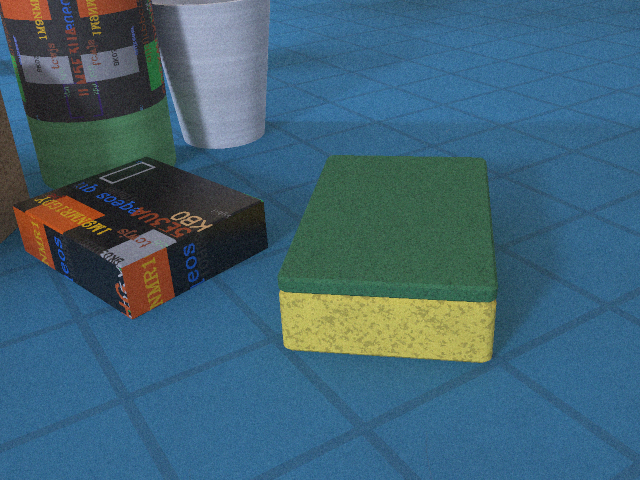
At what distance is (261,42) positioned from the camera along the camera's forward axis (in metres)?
0.408

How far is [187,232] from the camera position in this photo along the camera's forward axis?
278 mm

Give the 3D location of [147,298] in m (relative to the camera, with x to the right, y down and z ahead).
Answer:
(-0.066, 0.023, 0.270)

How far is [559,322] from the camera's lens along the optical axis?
254mm

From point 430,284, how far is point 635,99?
0.322 meters

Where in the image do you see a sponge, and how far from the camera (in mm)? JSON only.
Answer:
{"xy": [394, 261], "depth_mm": 237}

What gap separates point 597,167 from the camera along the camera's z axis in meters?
0.374

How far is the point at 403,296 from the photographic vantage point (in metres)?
0.226

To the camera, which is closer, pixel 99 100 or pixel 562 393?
pixel 562 393

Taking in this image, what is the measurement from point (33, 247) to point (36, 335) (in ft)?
0.205

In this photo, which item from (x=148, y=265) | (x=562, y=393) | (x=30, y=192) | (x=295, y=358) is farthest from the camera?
(x=30, y=192)

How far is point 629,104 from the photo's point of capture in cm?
46.1

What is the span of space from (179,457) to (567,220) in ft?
0.682

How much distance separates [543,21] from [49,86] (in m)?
0.515

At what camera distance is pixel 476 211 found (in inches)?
10.51

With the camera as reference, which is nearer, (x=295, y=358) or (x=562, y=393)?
(x=562, y=393)

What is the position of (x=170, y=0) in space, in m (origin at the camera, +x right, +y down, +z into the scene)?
(-0.092, -0.147, 0.430)

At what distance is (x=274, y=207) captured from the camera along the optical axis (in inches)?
13.80
